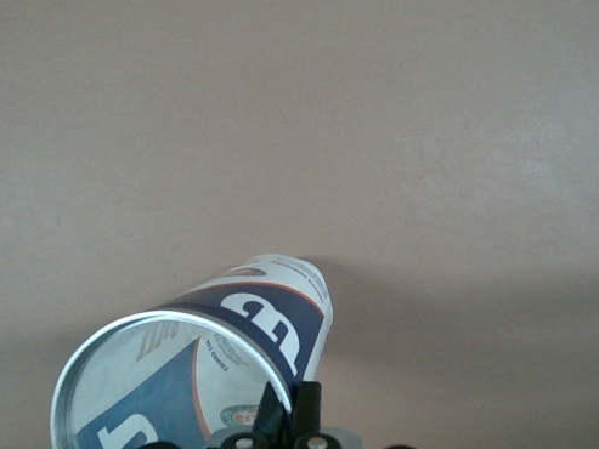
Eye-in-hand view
Query: depth of the point at (32, 191)
Round it.
Result: approx. 38 centimeters
Query: Quick one: depth of the can at (191, 385)? Round it. It may not be in the frame, in which case answer "None".
Result: approx. 19 centimeters
Query: Which sits in front relative to the camera, the point at (292, 348) or the point at (513, 37)?
Result: the point at (292, 348)
